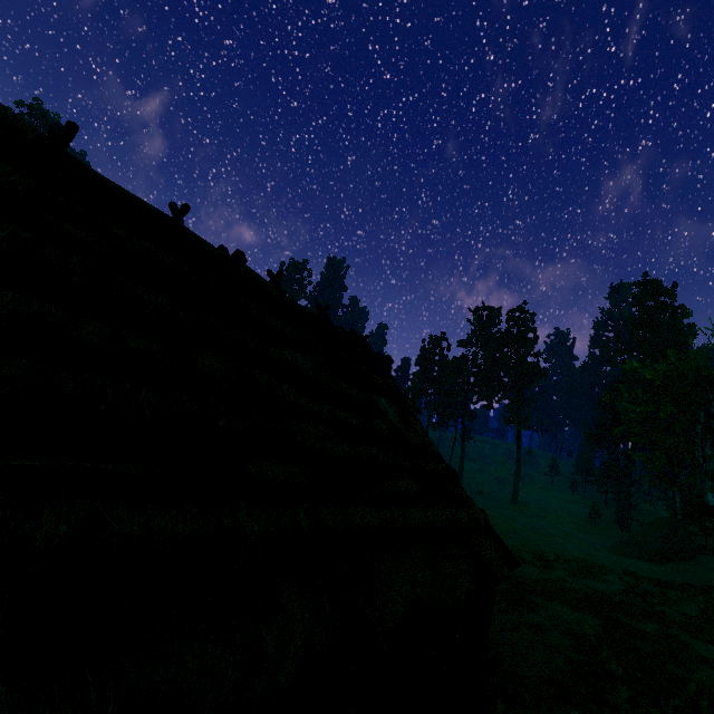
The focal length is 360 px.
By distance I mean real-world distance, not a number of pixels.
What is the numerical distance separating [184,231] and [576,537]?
5046 centimetres

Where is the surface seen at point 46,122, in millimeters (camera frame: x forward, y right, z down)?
(73438, -63914, -48308)

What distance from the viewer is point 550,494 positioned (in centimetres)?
7381

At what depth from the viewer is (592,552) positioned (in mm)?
35031

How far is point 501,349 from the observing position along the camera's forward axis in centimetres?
6612

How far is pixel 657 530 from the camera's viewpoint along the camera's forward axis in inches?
1427

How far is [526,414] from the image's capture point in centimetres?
6203

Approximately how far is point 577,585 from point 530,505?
152ft

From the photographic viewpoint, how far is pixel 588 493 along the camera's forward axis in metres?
76.7

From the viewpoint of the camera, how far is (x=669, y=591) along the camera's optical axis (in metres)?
24.1

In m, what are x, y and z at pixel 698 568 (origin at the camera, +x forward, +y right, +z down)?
(31.17, 29.86, 18.46)

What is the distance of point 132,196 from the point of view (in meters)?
5.28

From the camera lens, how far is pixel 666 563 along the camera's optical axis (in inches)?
1315

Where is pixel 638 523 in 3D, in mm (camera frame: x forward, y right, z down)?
(60562, 47788, 28294)

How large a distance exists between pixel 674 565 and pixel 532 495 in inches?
1577
